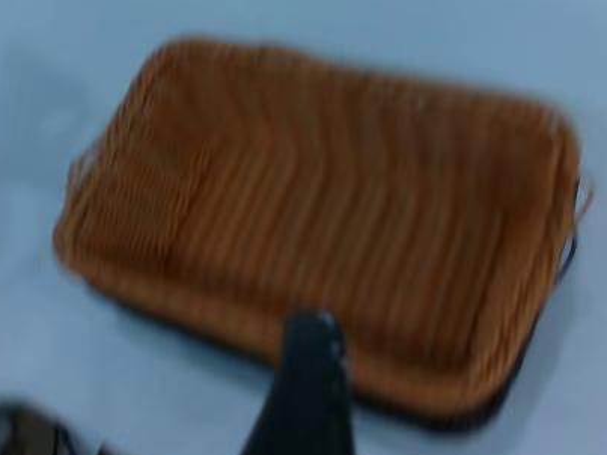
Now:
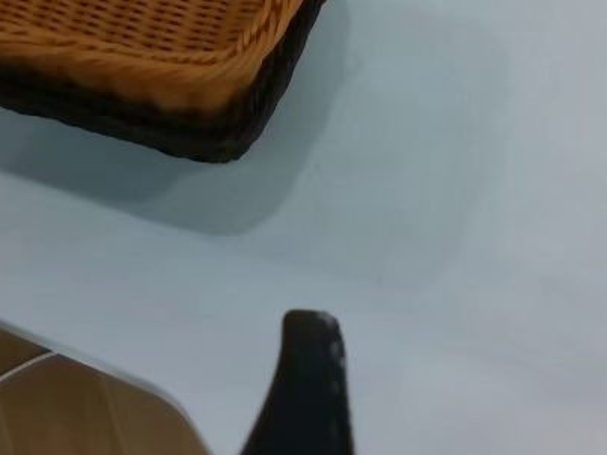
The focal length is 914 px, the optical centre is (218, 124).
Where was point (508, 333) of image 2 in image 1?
out of view
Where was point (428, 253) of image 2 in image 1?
out of view
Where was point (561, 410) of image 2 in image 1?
out of view
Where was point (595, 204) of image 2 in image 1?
out of view
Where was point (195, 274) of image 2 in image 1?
out of view
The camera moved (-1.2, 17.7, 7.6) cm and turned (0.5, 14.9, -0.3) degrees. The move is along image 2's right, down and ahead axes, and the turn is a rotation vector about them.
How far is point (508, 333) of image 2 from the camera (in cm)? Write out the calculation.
Same point in image 1: out of view, so can't triangulate
Depth ≈ 47.7 cm
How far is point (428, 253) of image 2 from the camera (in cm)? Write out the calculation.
Same point in image 1: out of view, so can't triangulate
Depth ≈ 50.1 cm
